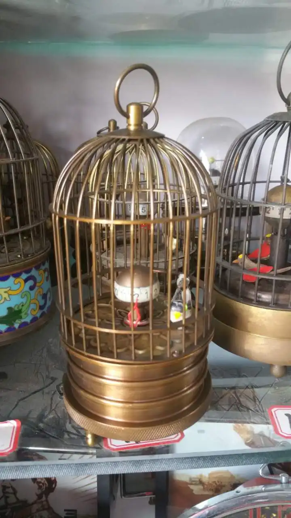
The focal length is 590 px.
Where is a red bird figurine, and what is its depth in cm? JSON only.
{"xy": [251, 268], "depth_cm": 37.0}
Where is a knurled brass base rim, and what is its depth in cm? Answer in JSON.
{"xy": [132, 429], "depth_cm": 30.4}
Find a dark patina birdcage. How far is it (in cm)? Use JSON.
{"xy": [143, 287], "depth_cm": 30.7}
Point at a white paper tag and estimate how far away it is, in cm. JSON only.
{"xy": [141, 444], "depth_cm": 33.2}
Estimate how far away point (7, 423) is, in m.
0.342
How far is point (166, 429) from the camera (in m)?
0.308
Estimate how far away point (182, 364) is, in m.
0.310
